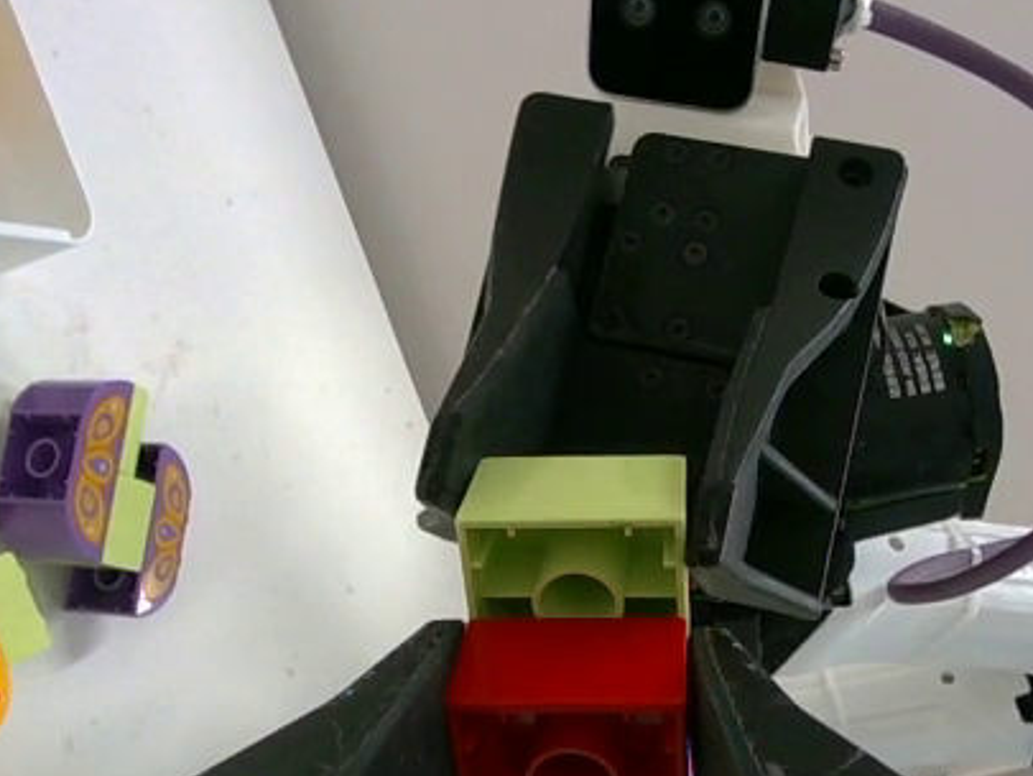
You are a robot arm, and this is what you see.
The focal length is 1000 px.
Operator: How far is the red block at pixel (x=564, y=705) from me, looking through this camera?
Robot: 0.128m
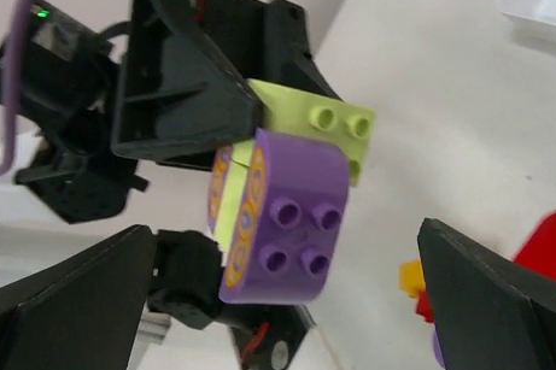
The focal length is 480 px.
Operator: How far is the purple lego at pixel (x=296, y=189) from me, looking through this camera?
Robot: 0.155m
